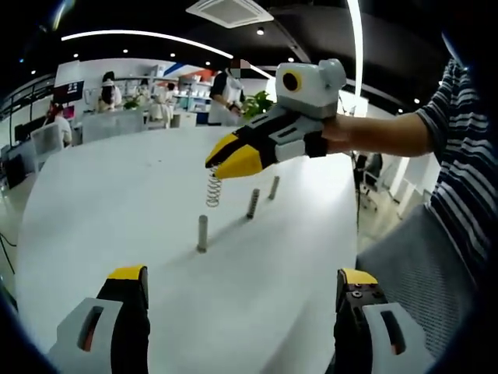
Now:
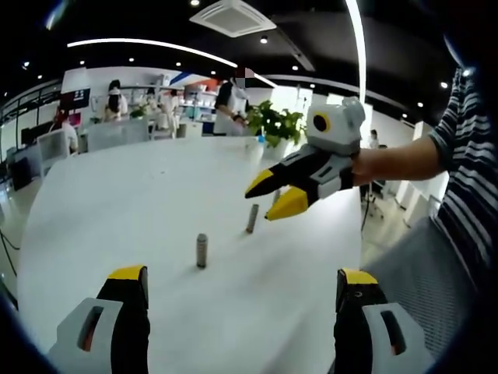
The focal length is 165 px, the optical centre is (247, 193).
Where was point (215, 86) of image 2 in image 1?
[210, 77]
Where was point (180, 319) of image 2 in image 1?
[182, 307]
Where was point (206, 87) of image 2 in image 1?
[200, 78]
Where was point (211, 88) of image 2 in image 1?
[205, 79]
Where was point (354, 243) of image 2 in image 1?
[351, 230]
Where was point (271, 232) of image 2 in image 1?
[270, 218]
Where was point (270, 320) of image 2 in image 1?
[273, 305]
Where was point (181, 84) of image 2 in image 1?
[175, 75]
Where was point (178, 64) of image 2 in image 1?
[172, 55]
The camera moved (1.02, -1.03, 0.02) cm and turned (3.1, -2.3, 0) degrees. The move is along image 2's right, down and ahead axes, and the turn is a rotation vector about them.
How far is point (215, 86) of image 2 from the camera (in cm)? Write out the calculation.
Same point in image 1: (210, 77)
Lens distortion: too large to triangulate
Depth by eye ≈ 475.4 cm
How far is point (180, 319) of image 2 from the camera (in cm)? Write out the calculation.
Same point in image 1: (182, 307)
Lens distortion: too large to triangulate
Depth by eye ≈ 13.3 cm
